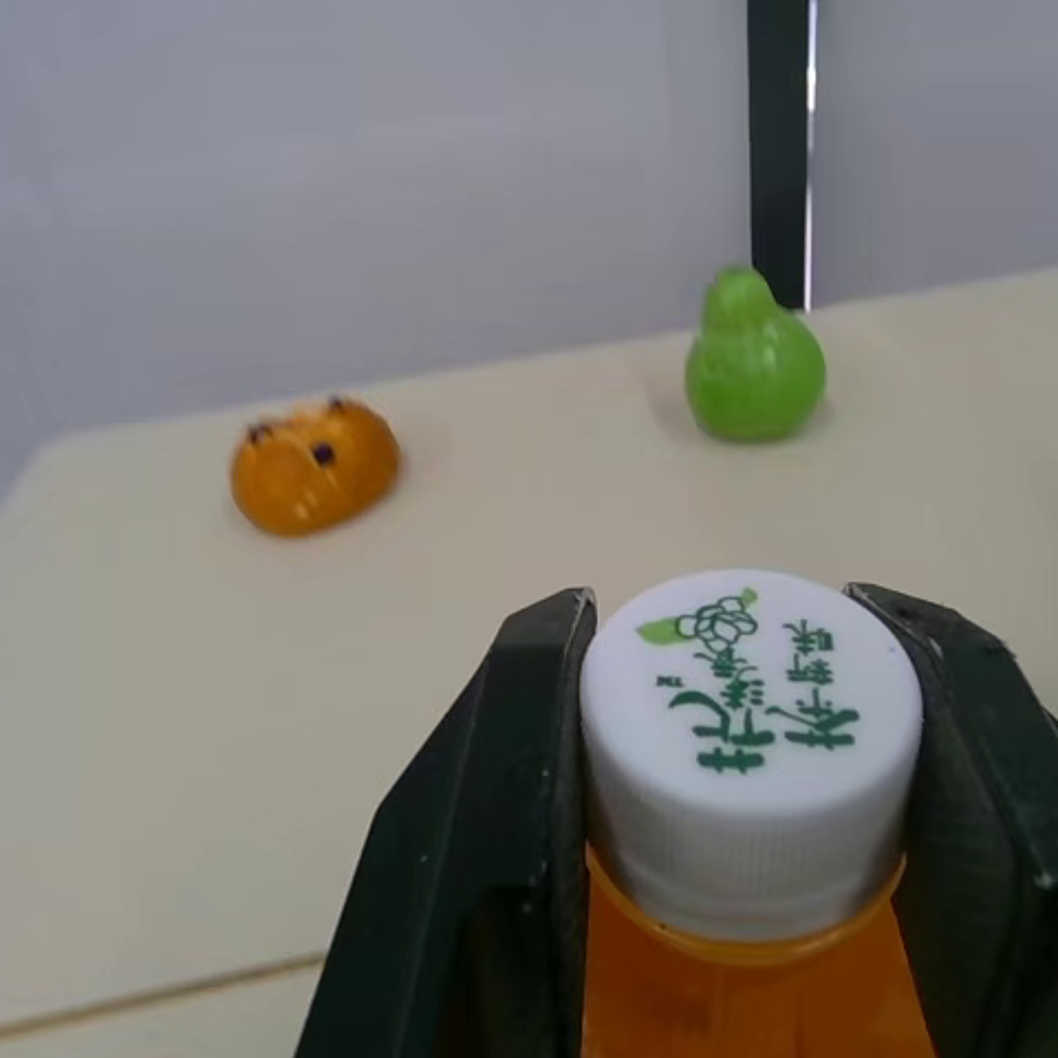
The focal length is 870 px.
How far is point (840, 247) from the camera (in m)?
0.705
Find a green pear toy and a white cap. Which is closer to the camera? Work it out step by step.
Green pear toy: pixel (754, 362), depth ~ 43.3 cm
White cap: pixel (754, 704), depth ~ 7.4 cm
Compare the depths: 7.4 < 43.3
Closer: white cap
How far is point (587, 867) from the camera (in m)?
0.078
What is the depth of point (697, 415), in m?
0.457
